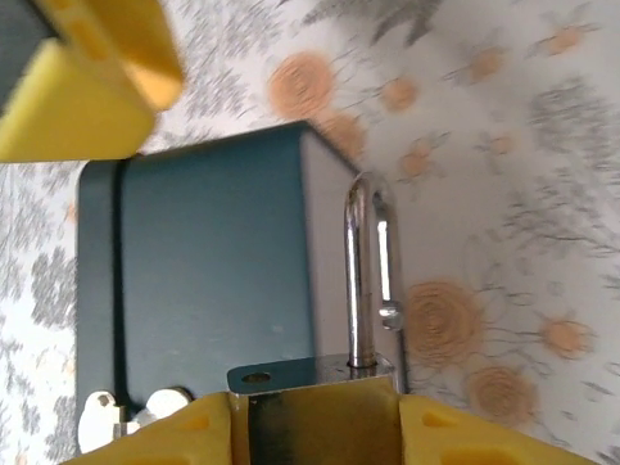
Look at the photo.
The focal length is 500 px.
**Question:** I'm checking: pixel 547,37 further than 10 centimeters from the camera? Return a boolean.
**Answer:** true

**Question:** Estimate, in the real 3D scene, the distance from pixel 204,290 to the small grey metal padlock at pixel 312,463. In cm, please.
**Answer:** 6.9 centimeters

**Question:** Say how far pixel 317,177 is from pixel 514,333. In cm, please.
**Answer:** 13.5 centimeters

